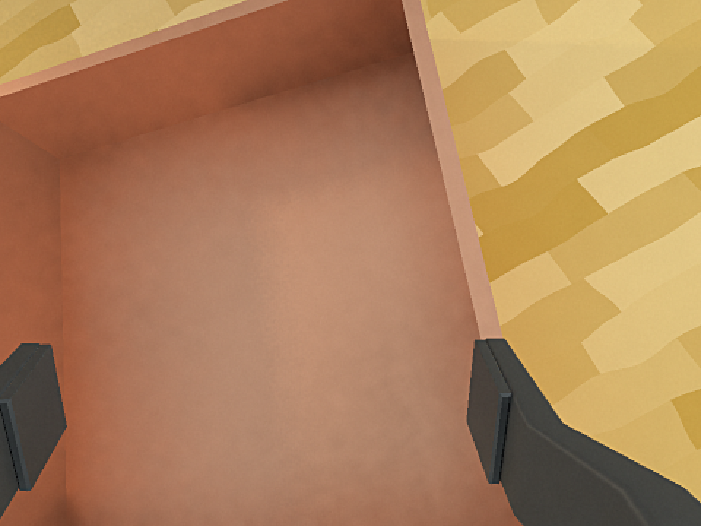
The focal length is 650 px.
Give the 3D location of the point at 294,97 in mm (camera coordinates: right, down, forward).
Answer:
(-27, -78, 303)

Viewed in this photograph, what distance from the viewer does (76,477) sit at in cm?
27.7

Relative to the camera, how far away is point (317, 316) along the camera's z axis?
0.27m

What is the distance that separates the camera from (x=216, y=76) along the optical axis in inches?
11.28

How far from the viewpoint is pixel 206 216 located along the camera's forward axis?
11.70 inches

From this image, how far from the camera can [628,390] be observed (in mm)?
237

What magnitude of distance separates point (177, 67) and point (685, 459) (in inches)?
9.76

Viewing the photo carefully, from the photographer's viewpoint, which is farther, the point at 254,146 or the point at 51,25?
the point at 51,25

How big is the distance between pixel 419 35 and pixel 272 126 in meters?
0.10

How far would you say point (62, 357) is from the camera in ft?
0.96

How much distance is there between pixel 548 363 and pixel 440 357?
0.132ft

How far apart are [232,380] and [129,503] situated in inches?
2.63

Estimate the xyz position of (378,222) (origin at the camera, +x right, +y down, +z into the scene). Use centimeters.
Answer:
(1.2, -1.7, 27.6)

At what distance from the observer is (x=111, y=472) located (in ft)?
0.90

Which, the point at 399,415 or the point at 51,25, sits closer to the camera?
the point at 399,415

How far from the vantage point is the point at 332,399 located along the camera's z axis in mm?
259

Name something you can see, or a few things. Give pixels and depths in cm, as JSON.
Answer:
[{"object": "bin", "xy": [235, 273], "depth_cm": 28.5}]
